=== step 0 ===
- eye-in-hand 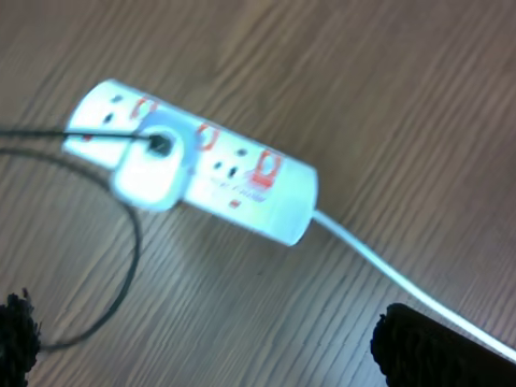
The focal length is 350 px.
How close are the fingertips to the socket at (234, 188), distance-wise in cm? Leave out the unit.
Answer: 18.6
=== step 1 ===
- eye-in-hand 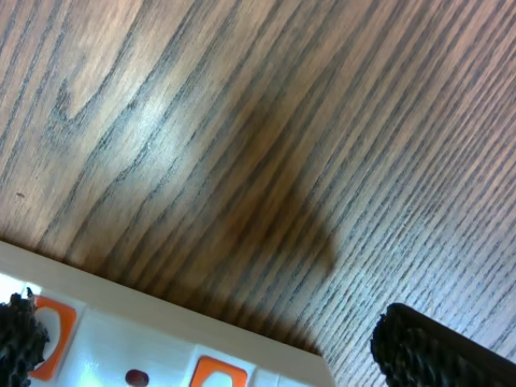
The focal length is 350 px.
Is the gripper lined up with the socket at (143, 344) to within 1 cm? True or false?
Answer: False
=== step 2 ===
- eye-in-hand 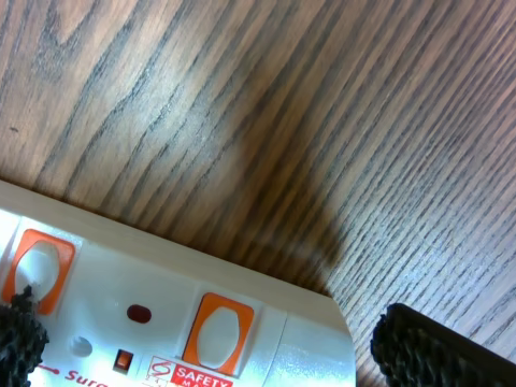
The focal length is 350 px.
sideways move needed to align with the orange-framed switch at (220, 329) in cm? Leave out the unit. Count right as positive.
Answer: +0.2
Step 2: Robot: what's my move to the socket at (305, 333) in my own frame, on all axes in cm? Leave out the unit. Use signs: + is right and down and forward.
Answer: +2.6, +0.6, +0.1
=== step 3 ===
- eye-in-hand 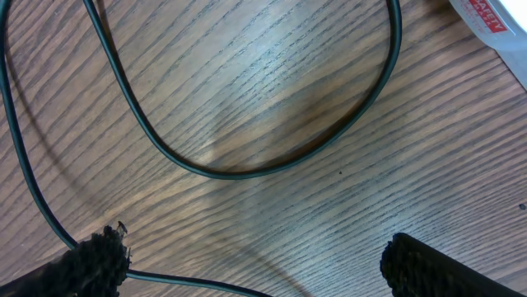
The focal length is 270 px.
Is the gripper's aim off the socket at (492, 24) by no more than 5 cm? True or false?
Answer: False
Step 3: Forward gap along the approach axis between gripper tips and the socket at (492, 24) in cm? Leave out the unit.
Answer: 3.7
